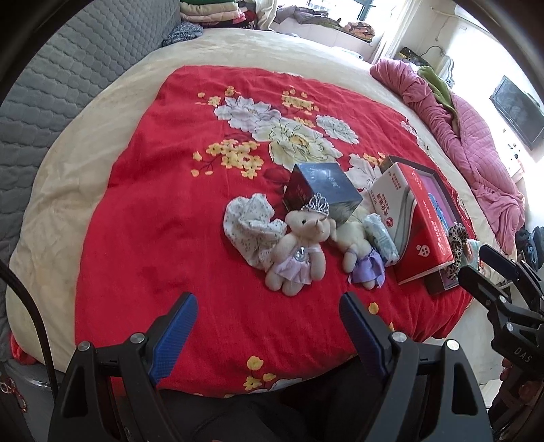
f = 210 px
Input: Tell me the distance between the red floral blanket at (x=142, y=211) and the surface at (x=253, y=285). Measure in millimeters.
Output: Around 172 millimeters, point to point.
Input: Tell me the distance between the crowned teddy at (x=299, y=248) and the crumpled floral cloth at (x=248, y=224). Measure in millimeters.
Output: Around 63 millimeters, point to point.
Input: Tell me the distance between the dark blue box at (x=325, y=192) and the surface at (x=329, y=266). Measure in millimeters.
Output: Around 98 millimeters, point to point.
